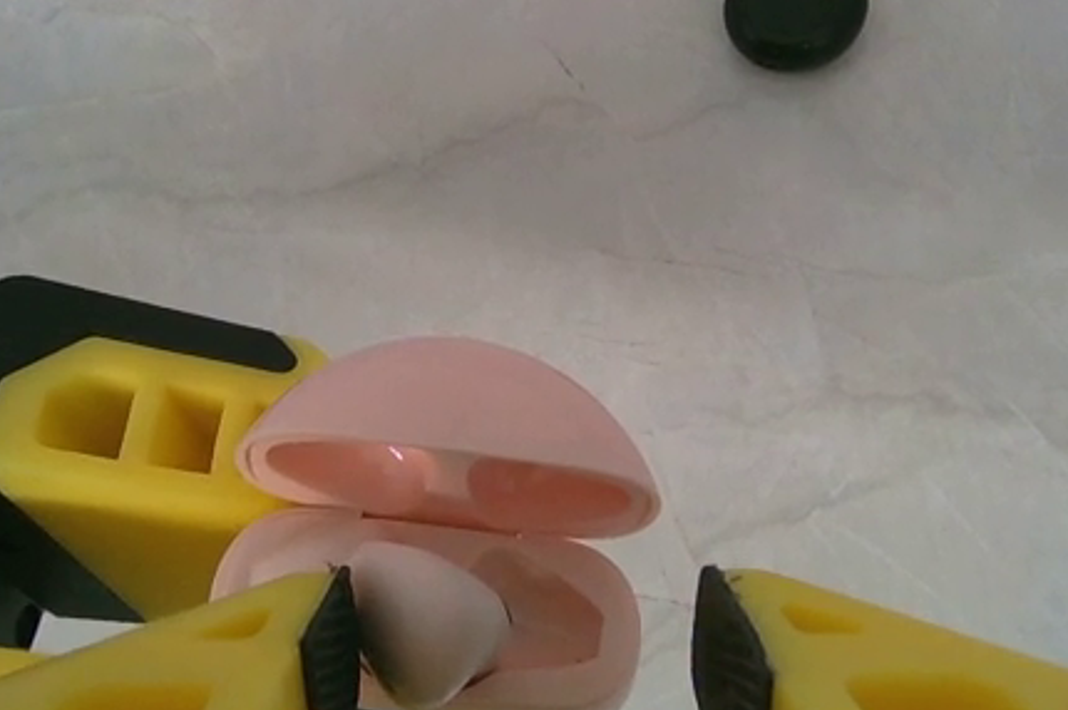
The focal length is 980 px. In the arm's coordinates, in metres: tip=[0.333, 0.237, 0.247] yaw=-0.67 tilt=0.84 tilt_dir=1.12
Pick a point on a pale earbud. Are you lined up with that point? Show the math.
Pale earbud: pixel (435, 629)
Spot straight below the gripper: (570, 620)
Offset right in the image ≈ -0.011 m
Offset up in the image ≈ 0.000 m
Image right, in the arm's axes = (cos(yaw), sin(yaw)) = (cos(-0.67), sin(-0.67)) = (0.784, -0.621)
Image up, in the arm's axes = (-sin(yaw), cos(yaw)) = (0.621, 0.784)
Move = offset right × image right + offset up × image up = -0.011 × (0.784, -0.621) + 0.000 × (0.621, 0.784) = (-0.009, 0.007) m
New position = tip + move = (0.333, 0.237) + (-0.009, 0.007) = (0.324, 0.244) m
Length of the move = √((-0.009)² + 0.007²) = 0.011 m
Lined up (within 0.02 m)? 0.011 < 0.02, so yes
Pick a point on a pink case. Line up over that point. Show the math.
Pink case: pixel (453, 448)
Spot straight below the gripper: (570, 620)
Offset right in the image ≈ -0.008 m
Offset up in the image ≈ 0.018 m
Image right, in the arm's axes = (cos(yaw), sin(yaw)) = (cos(-0.67), sin(-0.67)) = (0.784, -0.621)
Image up, in the arm's axes = (-sin(yaw), cos(yaw)) = (0.621, 0.784)
Move = offset right × image right + offset up × image up = -0.008 × (0.784, -0.621) + 0.018 × (0.621, 0.784) = (0.005, 0.019) m
New position = tip + move = (0.333, 0.237) + (0.005, 0.019) = (0.338, 0.256) m
Length of the move = √(0.005² + 0.019²) = 0.01965 m
Lined up before moving (within 0.02 m)? 0.01965 < 0.02, so yes
